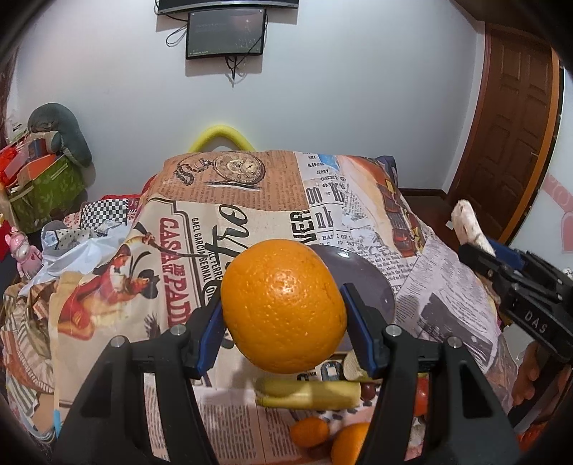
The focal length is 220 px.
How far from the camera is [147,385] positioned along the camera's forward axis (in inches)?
6.23

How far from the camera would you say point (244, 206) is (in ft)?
1.439

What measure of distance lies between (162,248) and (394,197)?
568 mm

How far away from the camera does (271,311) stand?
7.6 centimetres

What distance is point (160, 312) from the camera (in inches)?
9.27

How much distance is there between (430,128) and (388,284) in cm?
175.6

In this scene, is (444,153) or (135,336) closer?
(135,336)

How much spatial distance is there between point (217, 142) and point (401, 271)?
1156 mm

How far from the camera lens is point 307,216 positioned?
1.456ft

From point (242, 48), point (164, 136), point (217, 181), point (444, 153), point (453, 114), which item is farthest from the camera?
point (444, 153)

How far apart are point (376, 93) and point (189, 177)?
132.2cm

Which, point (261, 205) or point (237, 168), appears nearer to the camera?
point (261, 205)

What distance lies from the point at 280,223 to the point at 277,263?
0.344m

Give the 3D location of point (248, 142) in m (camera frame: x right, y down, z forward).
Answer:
(-0.227, -0.515, 1.208)

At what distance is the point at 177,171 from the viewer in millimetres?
439

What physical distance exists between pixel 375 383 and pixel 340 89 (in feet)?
4.584

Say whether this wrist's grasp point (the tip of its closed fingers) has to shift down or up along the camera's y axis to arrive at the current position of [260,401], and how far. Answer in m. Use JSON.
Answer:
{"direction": "down", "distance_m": 0.130}

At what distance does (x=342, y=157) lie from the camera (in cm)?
59.9

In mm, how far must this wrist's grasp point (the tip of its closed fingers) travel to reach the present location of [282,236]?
276

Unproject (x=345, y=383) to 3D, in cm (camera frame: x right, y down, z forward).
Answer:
(6.0, 15.8, 18.1)

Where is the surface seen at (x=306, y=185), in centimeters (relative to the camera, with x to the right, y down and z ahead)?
(4.5, -10.6, 51.4)

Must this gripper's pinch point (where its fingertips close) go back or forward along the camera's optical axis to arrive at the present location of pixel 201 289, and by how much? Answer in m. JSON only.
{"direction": "forward", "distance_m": 0.156}

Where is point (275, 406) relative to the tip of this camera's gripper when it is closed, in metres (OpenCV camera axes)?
(-0.011, 0.136, 0.033)

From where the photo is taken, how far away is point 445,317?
0.887 feet

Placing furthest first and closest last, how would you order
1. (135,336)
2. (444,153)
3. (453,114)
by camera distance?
(444,153), (453,114), (135,336)

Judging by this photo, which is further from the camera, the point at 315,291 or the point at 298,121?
the point at 298,121

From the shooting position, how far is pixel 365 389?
7.30 inches
